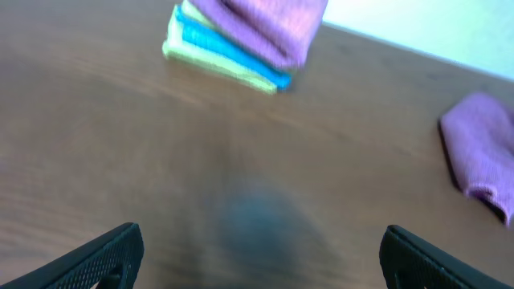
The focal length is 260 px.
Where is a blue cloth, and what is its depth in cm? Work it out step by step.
Pixel: (198, 35)
Edges: (184, 25), (286, 87)
Apparent size = √((286 - 184)² + (87 - 25)²) = 119 px
True size ≈ 14.6 cm
Distance = focal length · true size / apparent size = 260 · 14.6 / 119 = 31.9 cm
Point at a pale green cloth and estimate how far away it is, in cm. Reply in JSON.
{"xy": [179, 49], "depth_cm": 31.9}
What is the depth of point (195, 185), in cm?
23.9
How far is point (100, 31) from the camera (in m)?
0.347
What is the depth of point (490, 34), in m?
0.580
